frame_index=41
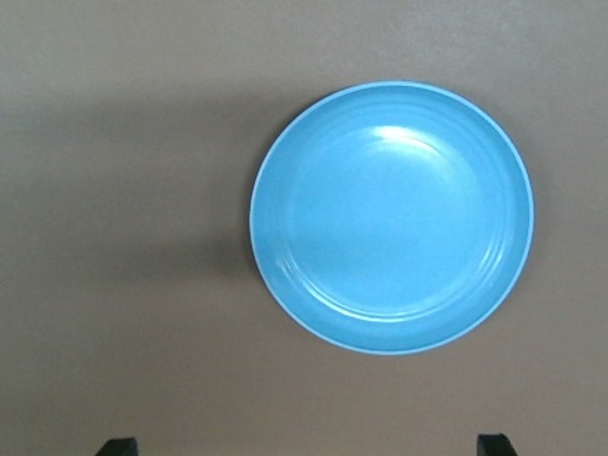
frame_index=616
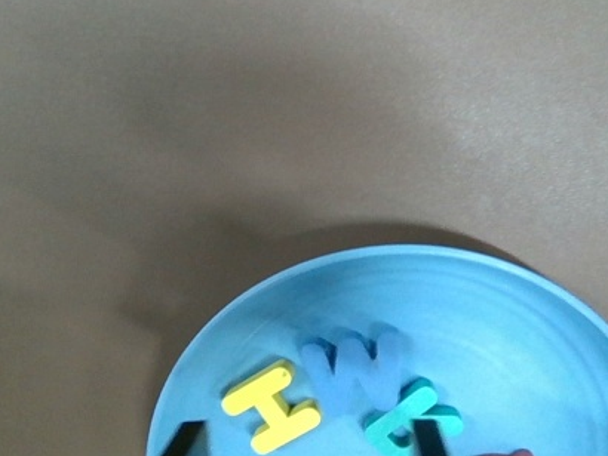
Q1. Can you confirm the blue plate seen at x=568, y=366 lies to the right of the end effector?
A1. yep

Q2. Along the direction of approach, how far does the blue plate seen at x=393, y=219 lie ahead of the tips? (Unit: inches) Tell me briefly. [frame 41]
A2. Looks like 10.3 inches.

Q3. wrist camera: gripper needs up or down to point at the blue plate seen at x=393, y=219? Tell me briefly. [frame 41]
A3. Up.

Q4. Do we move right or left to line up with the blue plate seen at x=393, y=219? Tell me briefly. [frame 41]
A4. Hmm, right.

